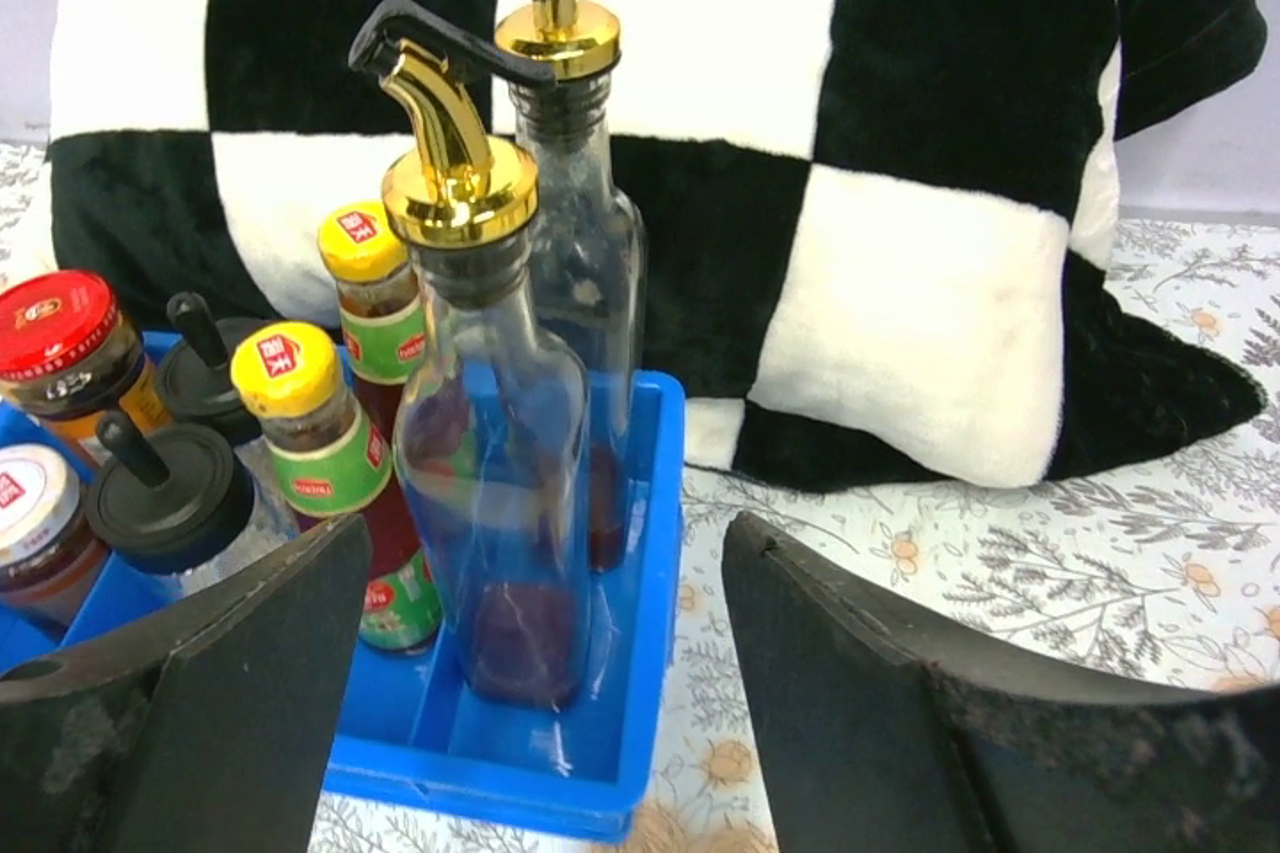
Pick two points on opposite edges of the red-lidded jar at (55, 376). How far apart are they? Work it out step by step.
Real size ≈ 6.1 cm
Edge pixels: (13, 403), (133, 327)
Size in pixels = √((133 − 13)² + (403 − 327)²) = 142 px
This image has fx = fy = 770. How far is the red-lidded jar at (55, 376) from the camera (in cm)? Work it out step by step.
Depth = focal length × real size / size in pixels = 770 × 6.1 / 142 = 33.1 cm
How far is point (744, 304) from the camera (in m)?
0.372
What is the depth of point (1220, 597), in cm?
36.9
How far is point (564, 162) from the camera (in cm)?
22.9
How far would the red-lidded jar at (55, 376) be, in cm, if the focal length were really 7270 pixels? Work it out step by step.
Depth = focal length × real size / size in pixels = 7270 × 6.1 / 142 = 312.3 cm
